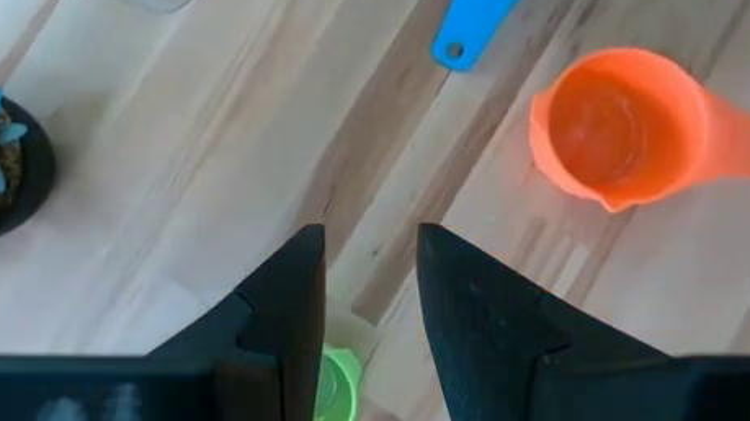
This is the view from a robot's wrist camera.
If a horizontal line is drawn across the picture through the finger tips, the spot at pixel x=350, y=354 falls below it.
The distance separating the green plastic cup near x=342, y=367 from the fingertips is 0.218 meters.
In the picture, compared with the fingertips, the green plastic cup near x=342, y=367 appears lower.
